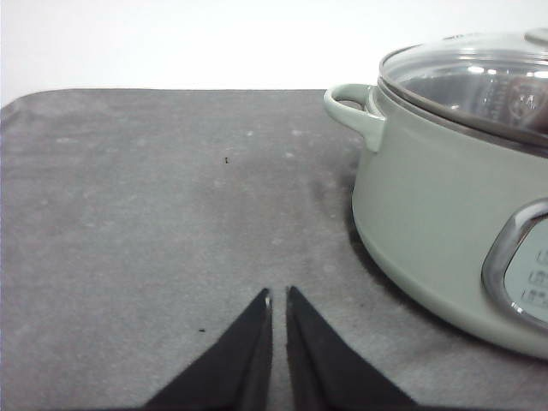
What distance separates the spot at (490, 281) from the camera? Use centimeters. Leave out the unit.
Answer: 20.7
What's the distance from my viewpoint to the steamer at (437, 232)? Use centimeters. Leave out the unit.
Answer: 22.4
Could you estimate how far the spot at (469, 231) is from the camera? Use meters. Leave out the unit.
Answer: 0.208
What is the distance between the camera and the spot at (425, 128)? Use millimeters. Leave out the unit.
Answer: 216
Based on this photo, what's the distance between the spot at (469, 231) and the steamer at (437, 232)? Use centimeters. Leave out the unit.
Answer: 2.0
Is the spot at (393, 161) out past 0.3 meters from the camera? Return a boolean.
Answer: false
